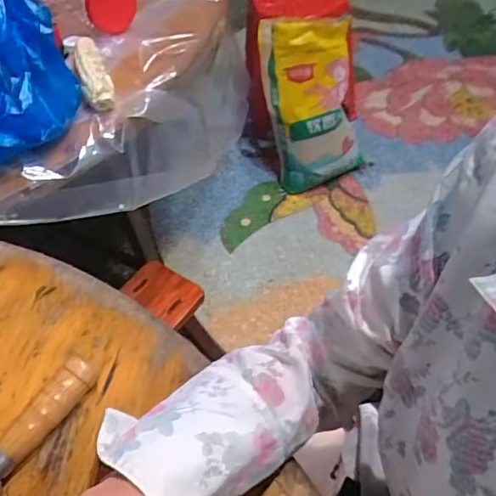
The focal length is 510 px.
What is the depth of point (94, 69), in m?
0.736
